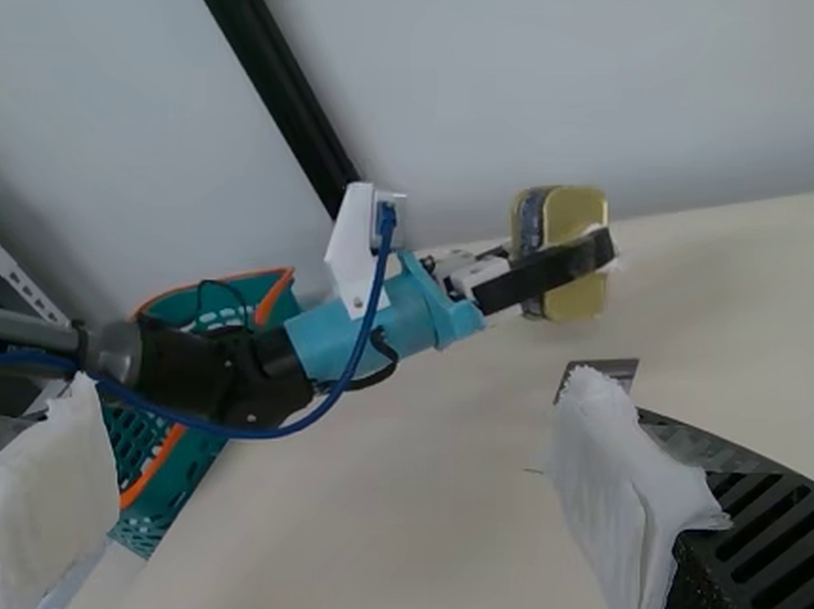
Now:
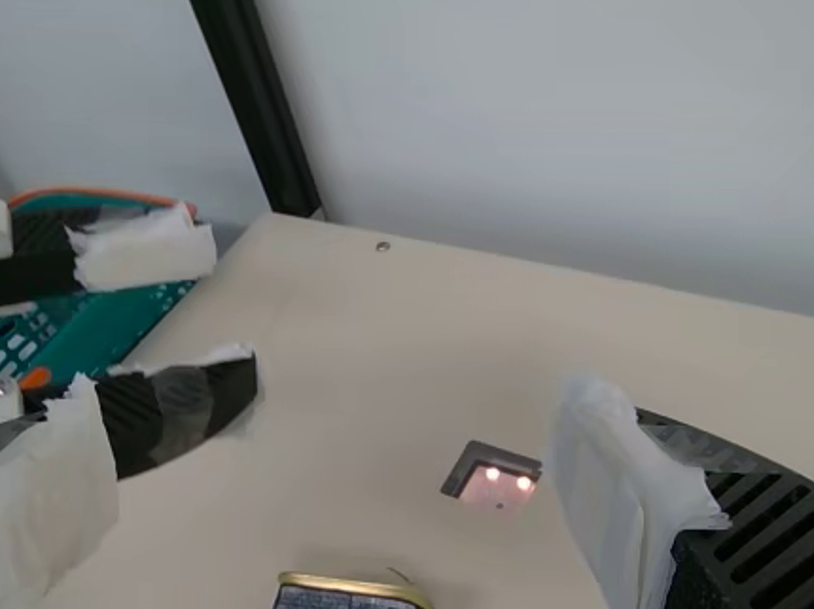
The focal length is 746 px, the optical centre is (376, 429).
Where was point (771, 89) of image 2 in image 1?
[744, 10]
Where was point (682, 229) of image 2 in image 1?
[708, 156]
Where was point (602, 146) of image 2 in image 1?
[619, 107]
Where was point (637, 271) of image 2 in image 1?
[679, 207]
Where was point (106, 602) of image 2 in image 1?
[289, 562]
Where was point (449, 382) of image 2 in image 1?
[539, 327]
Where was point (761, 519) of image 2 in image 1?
on the gripper
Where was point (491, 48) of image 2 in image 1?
[507, 58]
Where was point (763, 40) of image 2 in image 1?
out of view
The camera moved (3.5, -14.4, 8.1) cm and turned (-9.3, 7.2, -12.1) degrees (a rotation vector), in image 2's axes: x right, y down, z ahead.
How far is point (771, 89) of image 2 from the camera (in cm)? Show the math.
Same point in image 1: (744, 10)
Lens distortion: small
Corrected for the turn = (744, 10) rotated by (9.3, -7.2, 12.1) degrees = (758, -48)
Shift in y = -48 − 89 = -137 px
Pixels from centre = -48 − 429 = -477 px
Depth = (focal length × move down − pixels from centre × move ahead) ÷ shift = (746 × (-14.4) − (-477) × 8.1) ÷ (-137) = (-10742.4 − (-3863.7)) ÷ (-137) = -6878.7 ÷ (-137) = 50.2 cm
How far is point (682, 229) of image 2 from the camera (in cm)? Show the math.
Same point in image 1: (708, 156)
Lens distortion: small
Corrected for the turn = (708, 156) rotated by (9.3, -7.2, 12.1) degrees = (682, 98)
Shift in y = 98 − 229 = -131 px
Pixels from centre = 98 − 429 = -331 px
Depth = (focal length × move down − pixels from centre × move ahead) ÷ shift = (746 × (-14.4) − (-331) × 8.1) ÷ (-131) = (-10742.4 − (-2681.1)) ÷ (-131) = -8061.3 ÷ (-131) = 61.5 cm
